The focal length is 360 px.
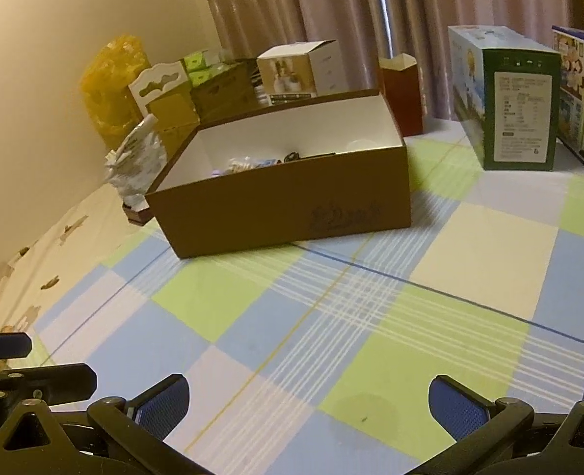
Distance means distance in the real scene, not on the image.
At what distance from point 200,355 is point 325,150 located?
17.28 inches

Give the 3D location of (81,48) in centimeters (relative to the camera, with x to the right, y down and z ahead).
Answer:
(-103.9, -97.5, 143.4)

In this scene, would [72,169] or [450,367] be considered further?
[72,169]

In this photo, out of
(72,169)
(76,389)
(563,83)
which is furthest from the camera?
(72,169)

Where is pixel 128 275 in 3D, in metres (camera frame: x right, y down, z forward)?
(-0.262, 0.054, 0.544)

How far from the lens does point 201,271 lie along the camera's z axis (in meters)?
0.503

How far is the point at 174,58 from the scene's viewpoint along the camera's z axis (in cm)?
186.1

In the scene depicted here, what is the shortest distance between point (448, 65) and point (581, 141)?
3.297ft

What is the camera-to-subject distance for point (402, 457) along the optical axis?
245 millimetres

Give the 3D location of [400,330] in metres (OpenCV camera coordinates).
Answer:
(0.108, 0.092, 0.348)

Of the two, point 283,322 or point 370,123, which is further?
point 370,123

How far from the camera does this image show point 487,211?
45.3 cm

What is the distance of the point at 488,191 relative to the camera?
0.488 m

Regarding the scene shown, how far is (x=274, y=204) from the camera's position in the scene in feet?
1.516

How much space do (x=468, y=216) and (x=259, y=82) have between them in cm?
139.6

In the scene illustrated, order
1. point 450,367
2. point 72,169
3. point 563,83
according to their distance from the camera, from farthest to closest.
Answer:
point 72,169 → point 563,83 → point 450,367

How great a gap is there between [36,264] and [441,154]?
159.7 centimetres

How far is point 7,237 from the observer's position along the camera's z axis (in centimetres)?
140.0

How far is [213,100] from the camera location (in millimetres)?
1372

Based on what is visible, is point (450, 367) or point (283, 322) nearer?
point (450, 367)

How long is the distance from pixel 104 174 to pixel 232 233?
161.4 centimetres

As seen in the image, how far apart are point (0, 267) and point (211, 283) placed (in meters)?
1.613

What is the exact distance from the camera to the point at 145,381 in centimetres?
36.9
